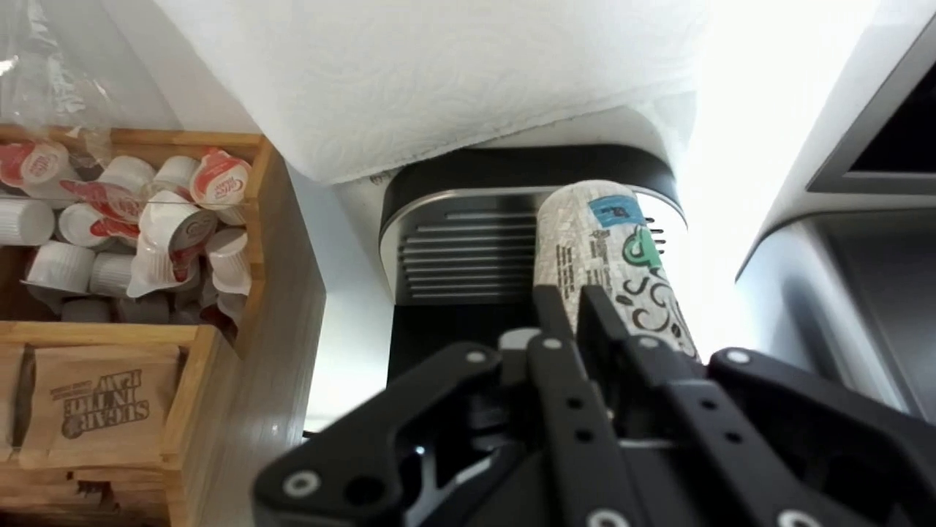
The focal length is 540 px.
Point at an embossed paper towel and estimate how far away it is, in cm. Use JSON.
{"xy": [378, 83], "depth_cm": 28.2}
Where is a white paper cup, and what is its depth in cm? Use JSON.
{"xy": [27, 217], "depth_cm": 30.6}
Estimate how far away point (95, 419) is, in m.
0.23
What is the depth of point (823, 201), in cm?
36.6
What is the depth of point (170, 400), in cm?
23.2
